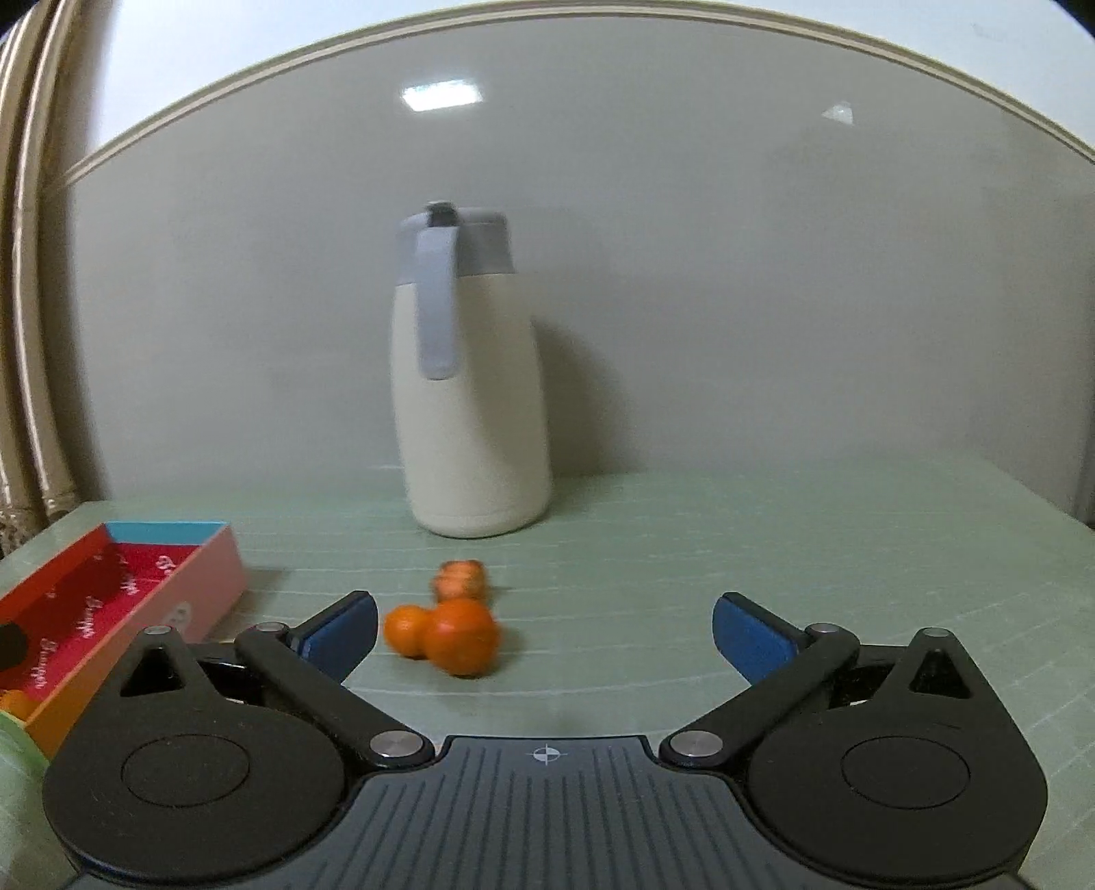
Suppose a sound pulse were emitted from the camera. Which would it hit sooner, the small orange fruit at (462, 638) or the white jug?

the small orange fruit

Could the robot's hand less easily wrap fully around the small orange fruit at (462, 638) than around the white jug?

no

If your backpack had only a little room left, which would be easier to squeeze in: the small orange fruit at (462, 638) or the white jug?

the small orange fruit

